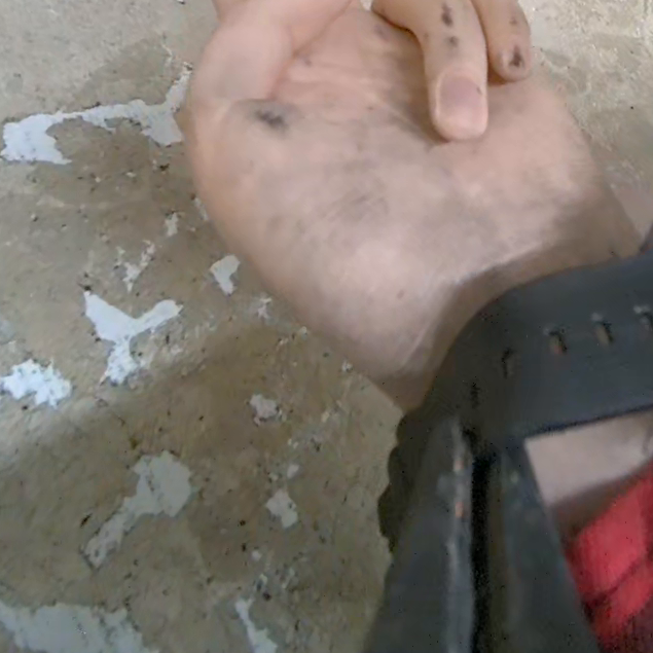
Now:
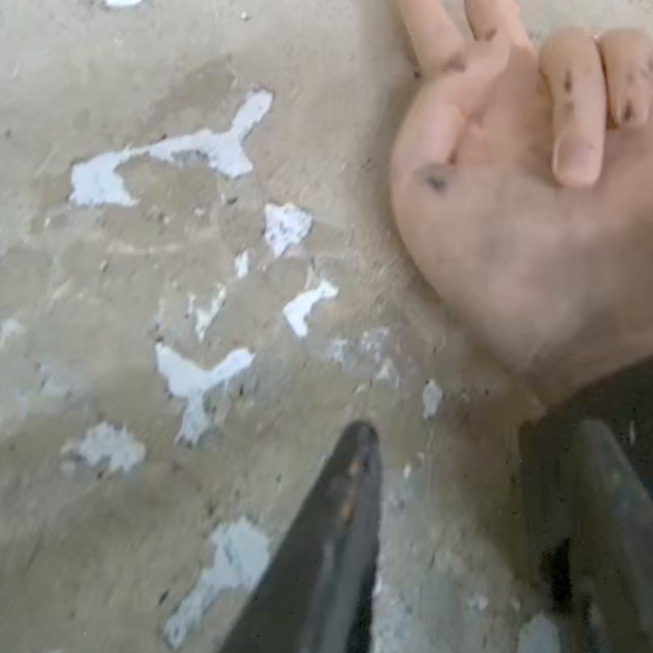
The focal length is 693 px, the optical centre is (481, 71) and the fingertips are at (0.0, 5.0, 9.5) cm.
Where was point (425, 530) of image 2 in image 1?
[340, 469]
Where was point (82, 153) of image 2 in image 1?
[15, 113]
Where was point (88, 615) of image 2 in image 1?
[9, 534]
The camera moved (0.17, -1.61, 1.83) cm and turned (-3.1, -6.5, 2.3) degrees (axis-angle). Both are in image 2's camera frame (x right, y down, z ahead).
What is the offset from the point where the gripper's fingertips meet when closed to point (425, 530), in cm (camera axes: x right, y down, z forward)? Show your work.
Match in image 1: (340, 469)
Lens distortion: small
With the camera's turn undone = (340, 469) rotated by (3.1, 6.5, -2.3) degrees = (438, 419)
Disparity in y = 419 − 530 = -111 px
Pixels from centre = 419 − 71 = 348 px
Depth = (focal length × move down − pixels from centre × move ahead) ÷ disparity = (693 × (-1.61) − 348 × 1.83) ÷ (-111) = (-1115.73 − 636.84) ÷ (-111) = -1752.57 ÷ (-111) = 15.8 cm
Right of the camera ≈ -1.3 cm
Down from the camera ≈ 9.8 cm
Offset = (right, down, depth) − fingertips = (-1.3, 9.8, 15.8) − (0.0, 5.0, 9.5) = (-1.3, 4.8, 6.3) cm
Between the fingers? no
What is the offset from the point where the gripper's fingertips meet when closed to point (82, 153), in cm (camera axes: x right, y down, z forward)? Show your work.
Match in image 1: (15, 113)
Lens distortion: small
With the camera's turn undone = (15, 113) rotated by (3.1, 6.5, -2.3) degrees = (124, 90)
Disparity in y = 90 − 153 = -63 px
Pixels from centre = 90 − 71 = 19 px
Depth = (focal length × move down − pixels from centre × move ahead) ÷ disparity = (693 × (-1.61) − 19 × 1.83) ÷ (-63) = (-1115.73 − 34.77) ÷ (-63) = -1150.5 ÷ (-63) = 18.3 cm
Right of the camera ≈ -10.5 cm
Down from the camera ≈ 2.0 cm
Offset = (right, down, depth) − fingertips = (-10.5, 2.0, 18.3) − (0.0, 5.0, 9.5) = (-10.5, -3.0, 8.8) cm
Between the fingers? no
